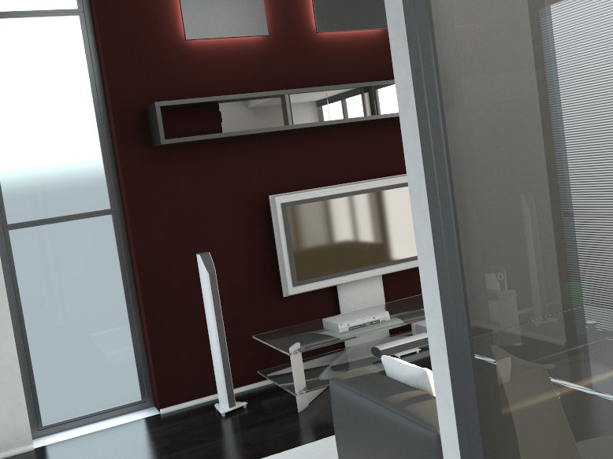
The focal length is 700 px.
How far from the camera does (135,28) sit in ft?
16.8

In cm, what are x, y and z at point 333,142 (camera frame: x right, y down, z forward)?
(23, -73, 582)

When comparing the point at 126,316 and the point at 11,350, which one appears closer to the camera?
the point at 11,350

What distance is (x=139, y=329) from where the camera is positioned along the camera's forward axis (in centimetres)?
540

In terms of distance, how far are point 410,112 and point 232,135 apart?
413 cm

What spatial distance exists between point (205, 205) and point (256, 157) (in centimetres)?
57

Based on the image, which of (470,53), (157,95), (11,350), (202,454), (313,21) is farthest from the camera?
(313,21)

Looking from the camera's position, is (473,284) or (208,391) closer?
(473,284)

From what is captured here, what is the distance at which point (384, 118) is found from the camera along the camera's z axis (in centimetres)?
572

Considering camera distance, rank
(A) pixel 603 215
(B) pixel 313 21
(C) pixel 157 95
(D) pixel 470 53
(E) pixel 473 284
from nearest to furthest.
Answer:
1. (A) pixel 603 215
2. (D) pixel 470 53
3. (E) pixel 473 284
4. (C) pixel 157 95
5. (B) pixel 313 21

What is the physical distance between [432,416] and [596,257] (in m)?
2.06

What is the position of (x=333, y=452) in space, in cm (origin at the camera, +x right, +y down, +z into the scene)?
(16, 131, 413)

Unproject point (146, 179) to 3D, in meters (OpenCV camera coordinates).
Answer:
(-1.19, -0.37, 5.19)

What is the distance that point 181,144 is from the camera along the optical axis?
5287 mm

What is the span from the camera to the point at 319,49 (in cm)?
574

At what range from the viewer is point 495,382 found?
103cm

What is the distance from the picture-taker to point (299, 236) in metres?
5.50

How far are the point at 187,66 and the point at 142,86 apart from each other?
1.26 feet

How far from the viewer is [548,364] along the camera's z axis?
0.92 metres

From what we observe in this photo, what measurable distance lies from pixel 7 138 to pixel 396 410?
11.7ft

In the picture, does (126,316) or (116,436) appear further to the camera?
(126,316)

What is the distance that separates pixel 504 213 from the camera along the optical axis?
3.11ft

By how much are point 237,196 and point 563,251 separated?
15.5 ft
